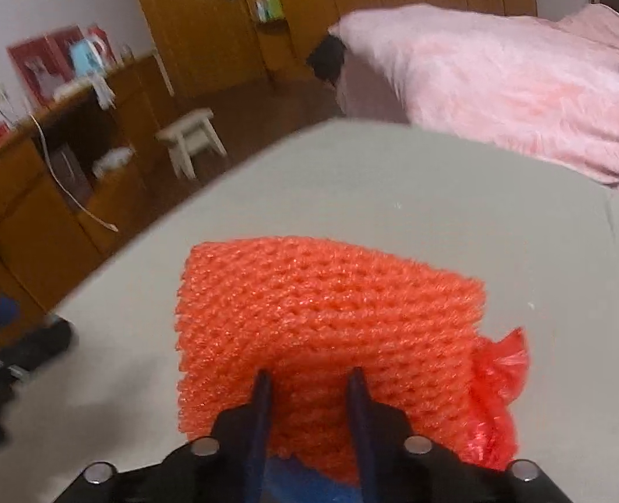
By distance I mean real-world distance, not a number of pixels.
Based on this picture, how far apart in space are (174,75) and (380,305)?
152.14 inches

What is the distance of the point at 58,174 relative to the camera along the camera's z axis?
1041 mm

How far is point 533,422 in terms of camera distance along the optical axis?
14.3cm

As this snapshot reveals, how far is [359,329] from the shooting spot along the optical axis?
0.427ft

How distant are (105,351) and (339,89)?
1.656 m

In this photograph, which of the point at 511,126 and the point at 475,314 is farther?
the point at 511,126

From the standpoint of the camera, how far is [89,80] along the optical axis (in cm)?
115.4

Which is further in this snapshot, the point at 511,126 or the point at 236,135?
the point at 236,135

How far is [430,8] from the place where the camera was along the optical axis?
4.864ft

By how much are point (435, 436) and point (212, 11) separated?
3785 millimetres

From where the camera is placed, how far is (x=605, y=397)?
0.449ft

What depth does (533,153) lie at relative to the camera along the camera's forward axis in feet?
1.401

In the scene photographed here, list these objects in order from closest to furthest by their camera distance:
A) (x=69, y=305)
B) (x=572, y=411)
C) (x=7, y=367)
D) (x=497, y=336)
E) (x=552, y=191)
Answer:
1. (x=7, y=367)
2. (x=572, y=411)
3. (x=497, y=336)
4. (x=552, y=191)
5. (x=69, y=305)

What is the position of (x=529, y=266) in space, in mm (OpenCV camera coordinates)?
(156, 7, 221)

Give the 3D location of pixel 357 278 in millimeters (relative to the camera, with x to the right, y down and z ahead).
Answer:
(19, 11, 141)

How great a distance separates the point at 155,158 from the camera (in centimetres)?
178.1

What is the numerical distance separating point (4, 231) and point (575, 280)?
121.5 cm
